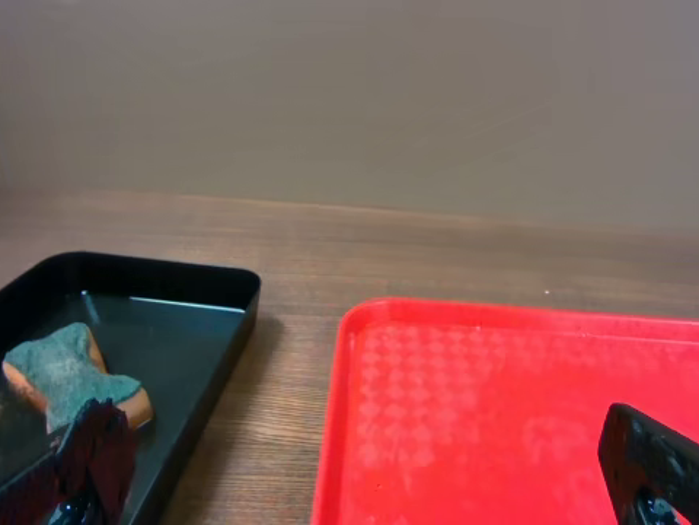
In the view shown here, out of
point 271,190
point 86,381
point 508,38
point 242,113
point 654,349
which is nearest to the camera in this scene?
point 86,381

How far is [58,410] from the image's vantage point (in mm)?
275

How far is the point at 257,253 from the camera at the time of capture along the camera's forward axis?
502mm

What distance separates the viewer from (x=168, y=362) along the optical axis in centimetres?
34.9

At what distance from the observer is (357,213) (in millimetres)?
599

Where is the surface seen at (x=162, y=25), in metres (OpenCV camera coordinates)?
(-0.207, -0.263, 0.529)

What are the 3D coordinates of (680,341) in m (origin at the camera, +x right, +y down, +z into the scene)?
(0.286, 0.069, 0.394)

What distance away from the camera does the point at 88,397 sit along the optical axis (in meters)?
0.277

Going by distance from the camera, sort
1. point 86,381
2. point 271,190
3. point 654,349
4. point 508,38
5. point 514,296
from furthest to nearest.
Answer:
point 271,190 > point 508,38 > point 514,296 > point 654,349 > point 86,381

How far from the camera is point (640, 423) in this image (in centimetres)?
8.0

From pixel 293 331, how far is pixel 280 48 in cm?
32.8

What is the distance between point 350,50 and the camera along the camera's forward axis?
52.6 centimetres

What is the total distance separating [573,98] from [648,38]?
0.306 ft

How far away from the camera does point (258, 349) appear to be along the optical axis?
0.371 meters

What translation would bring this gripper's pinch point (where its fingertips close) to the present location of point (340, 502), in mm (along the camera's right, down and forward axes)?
(-8, 98, 165)

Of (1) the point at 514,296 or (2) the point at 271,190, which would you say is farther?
(2) the point at 271,190

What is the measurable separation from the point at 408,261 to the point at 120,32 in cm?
41.2

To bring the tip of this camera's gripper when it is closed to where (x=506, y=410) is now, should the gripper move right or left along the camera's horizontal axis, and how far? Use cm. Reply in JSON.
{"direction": "right", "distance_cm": 10.6}

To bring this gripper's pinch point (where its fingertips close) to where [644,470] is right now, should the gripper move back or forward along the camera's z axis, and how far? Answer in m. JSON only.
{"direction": "back", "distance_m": 0.017}

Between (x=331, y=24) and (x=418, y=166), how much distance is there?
0.625ft

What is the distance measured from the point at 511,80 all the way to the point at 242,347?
41.5 centimetres

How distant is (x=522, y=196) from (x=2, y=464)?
1.853 feet

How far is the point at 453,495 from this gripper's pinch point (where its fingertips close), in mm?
205

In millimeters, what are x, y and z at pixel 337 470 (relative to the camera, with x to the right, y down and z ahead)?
(-7, 120, 273)

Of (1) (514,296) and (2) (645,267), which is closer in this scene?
(1) (514,296)

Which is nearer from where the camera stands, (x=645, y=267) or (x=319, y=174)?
(x=645, y=267)

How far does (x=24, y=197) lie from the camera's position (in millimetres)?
608
